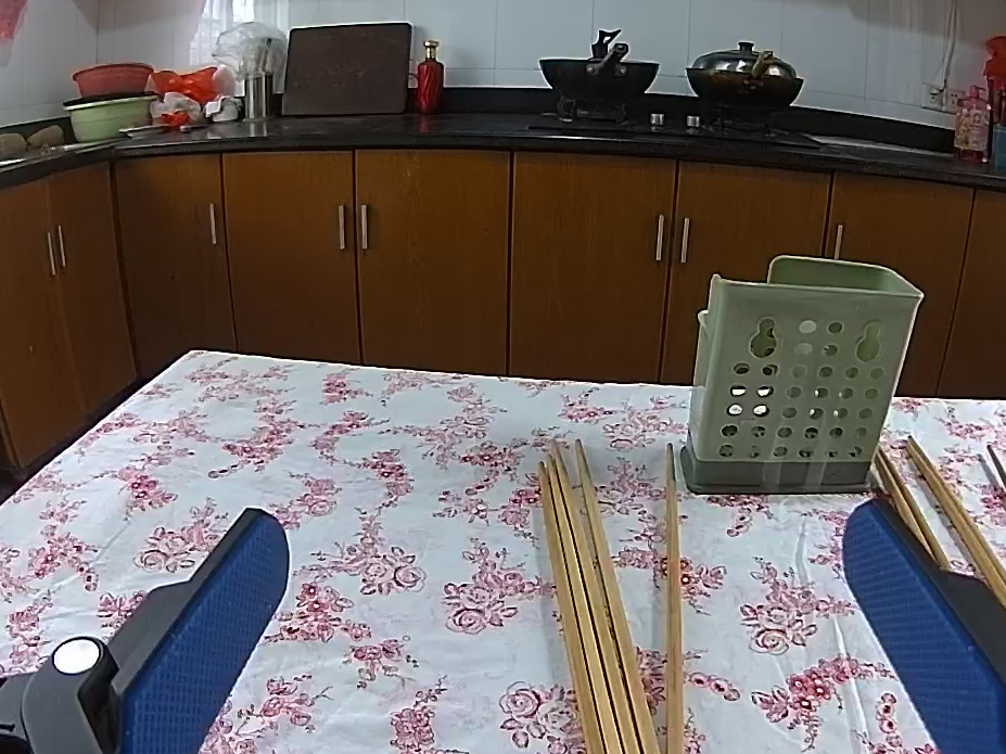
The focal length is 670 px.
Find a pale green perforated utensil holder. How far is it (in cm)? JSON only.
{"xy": [800, 355], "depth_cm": 37.5}
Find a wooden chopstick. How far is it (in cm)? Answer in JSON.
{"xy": [589, 493], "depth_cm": 39.9}
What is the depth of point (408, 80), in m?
1.912
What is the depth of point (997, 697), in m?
0.058
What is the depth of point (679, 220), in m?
1.514
